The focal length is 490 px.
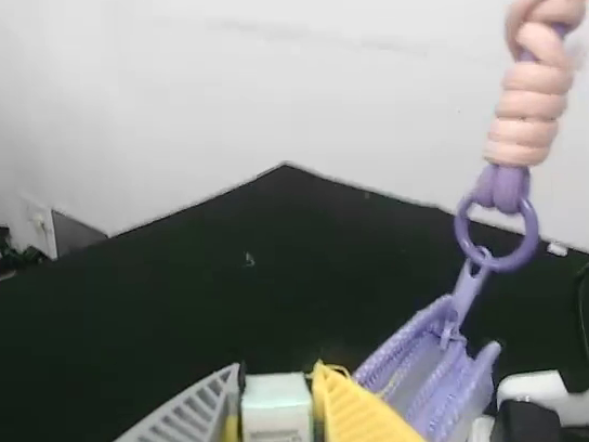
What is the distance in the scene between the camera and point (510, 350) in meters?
0.385

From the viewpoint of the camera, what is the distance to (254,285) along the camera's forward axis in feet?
1.595

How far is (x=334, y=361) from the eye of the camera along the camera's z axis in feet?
1.270

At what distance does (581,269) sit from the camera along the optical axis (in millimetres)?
446

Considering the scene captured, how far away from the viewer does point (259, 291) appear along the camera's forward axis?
47.5 centimetres

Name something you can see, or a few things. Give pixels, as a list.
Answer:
- plain white wall (160, 74)

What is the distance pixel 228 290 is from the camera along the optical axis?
48.2cm

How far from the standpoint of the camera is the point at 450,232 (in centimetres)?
53.7

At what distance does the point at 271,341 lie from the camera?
1.361 ft
